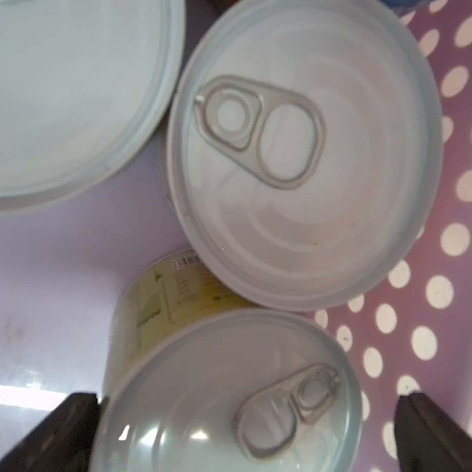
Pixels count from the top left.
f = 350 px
A ruler laid along the pull-tab at (235, 98) would read about 3.2 cm.
The width of the pull-tab at (235, 98) is 2.0 cm.
From the lens, the pull-tab at (235, 98) is about 7.8 cm away.
